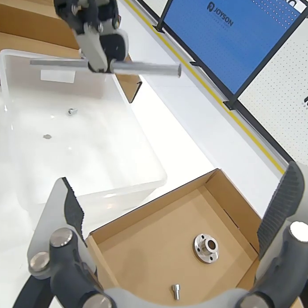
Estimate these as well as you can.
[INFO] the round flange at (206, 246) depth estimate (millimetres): 366
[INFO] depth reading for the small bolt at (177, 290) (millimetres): 314
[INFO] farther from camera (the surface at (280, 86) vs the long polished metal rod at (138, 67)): surface at (280, 86)
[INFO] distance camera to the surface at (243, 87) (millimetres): 1298
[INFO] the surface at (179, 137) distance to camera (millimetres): 589
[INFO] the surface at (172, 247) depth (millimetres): 359
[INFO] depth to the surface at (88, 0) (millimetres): 228
